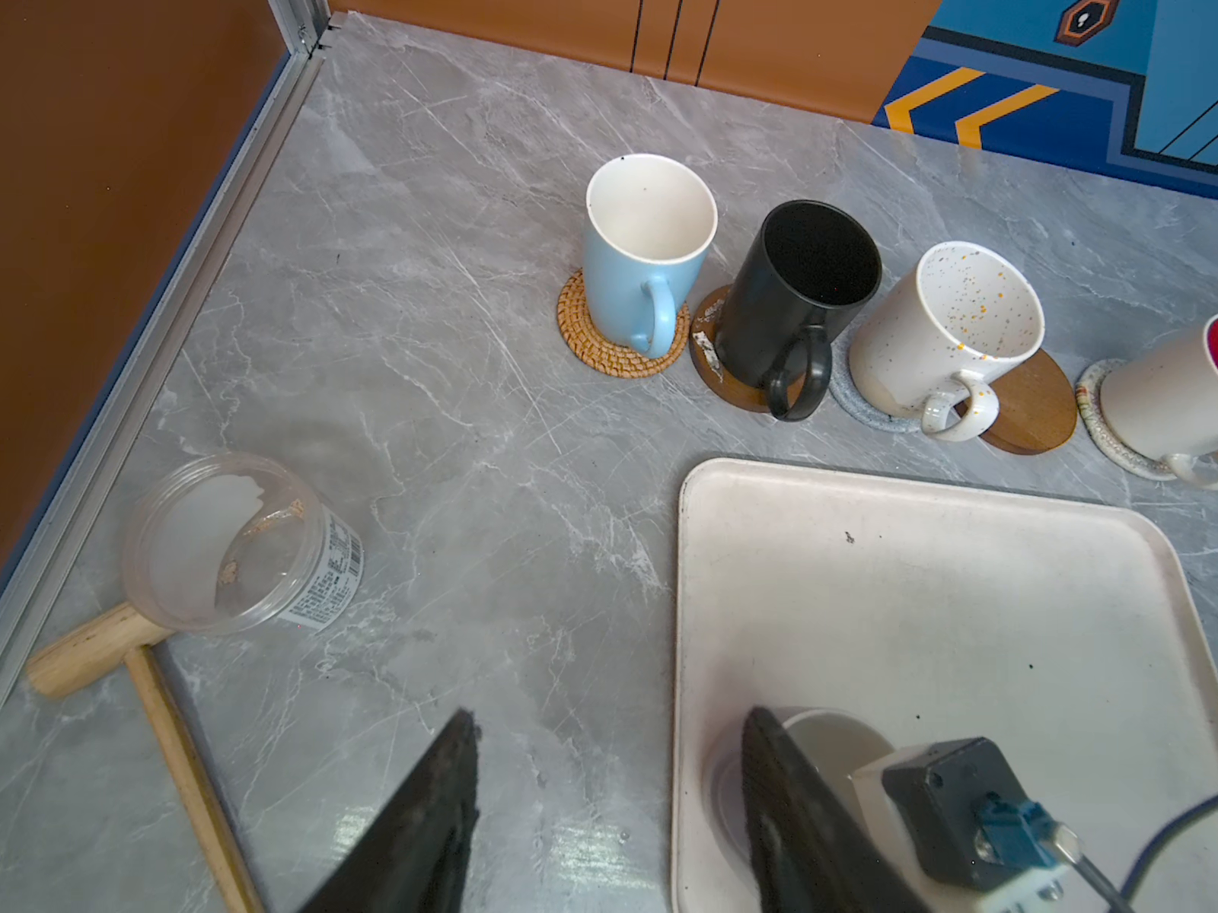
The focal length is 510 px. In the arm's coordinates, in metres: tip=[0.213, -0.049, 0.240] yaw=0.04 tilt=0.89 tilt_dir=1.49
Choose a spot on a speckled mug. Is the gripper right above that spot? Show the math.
Speckled mug: pixel (938, 340)
Going straight down, the gripper lands at: (554, 707)
Offset right in the picture ≈ 0.231 m
Offset up in the picture ≈ 0.195 m
Picture right, in the arm's axes = (cos(yaw), sin(yaw)) = (cos(0.04), sin(0.04)) = (0.999, 0.040)
Picture up, in the arm's axes = (-sin(yaw), cos(yaw)) = (-0.040, 0.999)
Move = offset right × picture right + offset up × picture up = 0.231 × (0.999, 0.040) + 0.195 × (-0.040, 0.999) = (0.223, 0.204) m
Goal = tip + move = (0.213, -0.049) + (0.223, 0.204) = (0.436, 0.155) m
Length of the move = √(0.223² + 0.204²) = 0.302 m
Lined up (within 0.02 m)? 0.302 ≥ 0.02, so no
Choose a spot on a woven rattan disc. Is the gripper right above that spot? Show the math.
Woven rattan disc: pixel (613, 359)
Going straight down, the gripper lands at: (554, 707)
Offset right in the picture ≈ 0.037 m
Offset up in the picture ≈ 0.226 m
Picture right, in the arm's axes = (cos(yaw), sin(yaw)) = (cos(0.04), sin(0.04)) = (0.999, 0.040)
Picture up, in the arm's axes = (-sin(yaw), cos(yaw)) = (-0.040, 0.999)
Move = offset right × picture right + offset up × picture up = 0.037 × (0.999, 0.040) + 0.226 × (-0.040, 0.999) = (0.028, 0.227) m
Goal = tip + move = (0.213, -0.049) + (0.028, 0.227) = (0.241, 0.178) m
Length of the move = √(0.028² + 0.227²) = 0.229 m
Lined up (within 0.02 m)? 0.229 ≥ 0.02, so no
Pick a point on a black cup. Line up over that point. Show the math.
Black cup: pixel (826, 242)
Going straight down, the gripper lands at: (554, 707)
Offset right in the picture ≈ 0.174 m
Offset up in the picture ≈ 0.271 m
Picture right, in the arm's axes = (cos(yaw), sin(yaw)) = (cos(0.04), sin(0.04)) = (0.999, 0.040)
Picture up, in the arm's axes = (-sin(yaw), cos(yaw)) = (-0.040, 0.999)
Move = offset right × picture right + offset up × picture up = 0.174 × (0.999, 0.040) + 0.271 × (-0.040, 0.999) = (0.163, 0.278) m
Goal = tip + move = (0.213, -0.049) + (0.163, 0.278) = (0.376, 0.229) m
Length of the move = √(0.163² + 0.278²) = 0.322 m
Lined up to begin with (within 0.02 m)? 0.322 ≥ 0.02, so no
